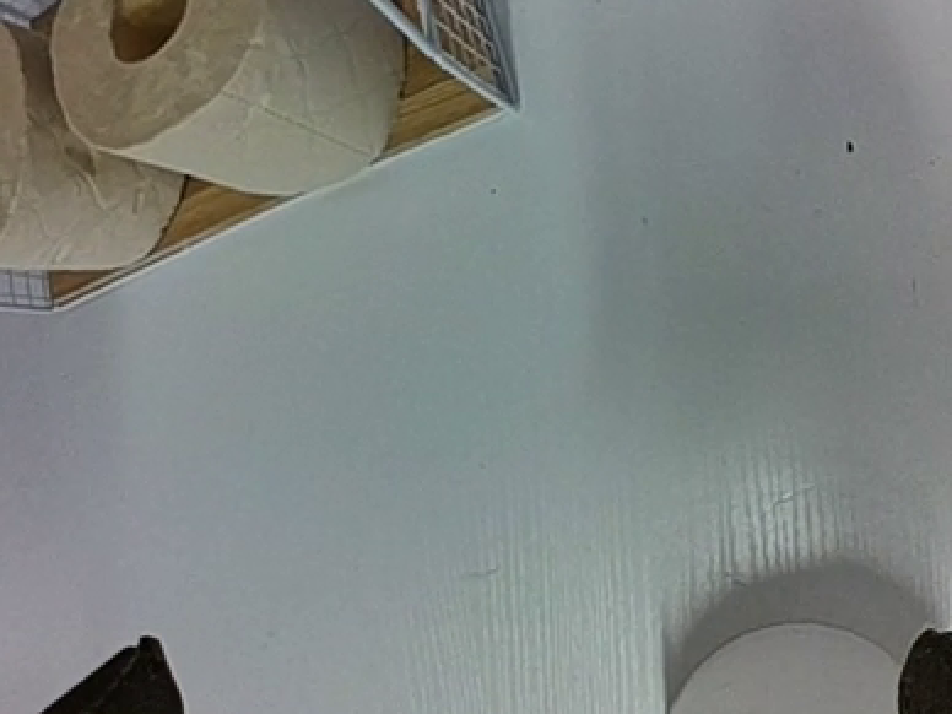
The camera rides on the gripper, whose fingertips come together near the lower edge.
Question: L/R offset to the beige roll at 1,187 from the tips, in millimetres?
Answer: 221 to the left

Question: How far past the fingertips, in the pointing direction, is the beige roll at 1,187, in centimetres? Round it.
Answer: 23

